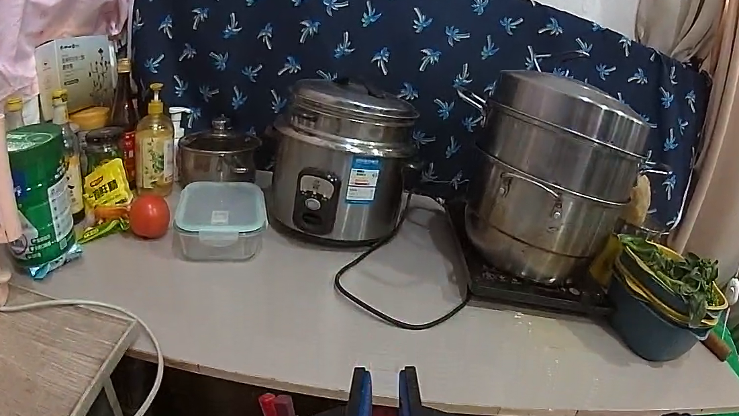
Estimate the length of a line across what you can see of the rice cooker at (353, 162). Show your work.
Physical size ~ 24.3 cm
Edges: (277, 155), (418, 168)
Size in the image = sqrt((418 - 277)**2 + (168 - 155)**2) = 142 px
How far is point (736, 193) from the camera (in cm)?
74.6
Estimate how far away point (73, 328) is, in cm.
38.0
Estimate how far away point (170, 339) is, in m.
0.452
